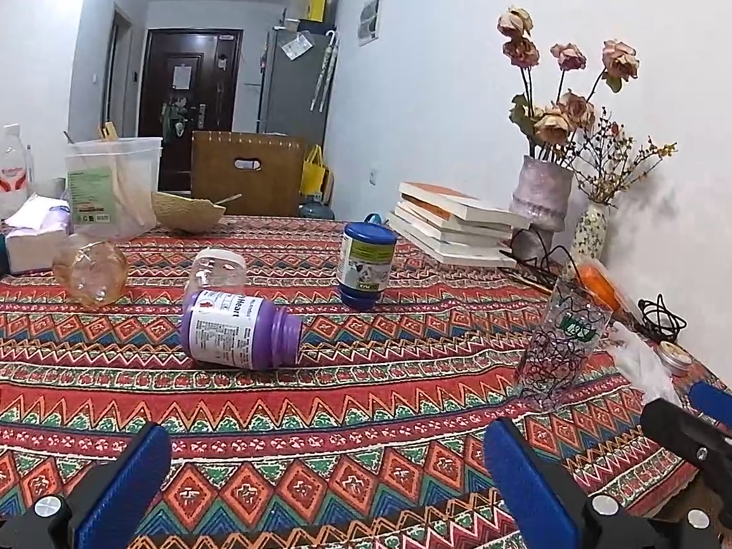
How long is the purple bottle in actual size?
Looks like 10.0 cm.
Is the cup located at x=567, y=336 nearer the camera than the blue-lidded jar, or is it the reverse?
That's the cup.
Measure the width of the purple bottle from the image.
5.9 cm or so.
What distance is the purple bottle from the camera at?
I'd say 30.7 cm.
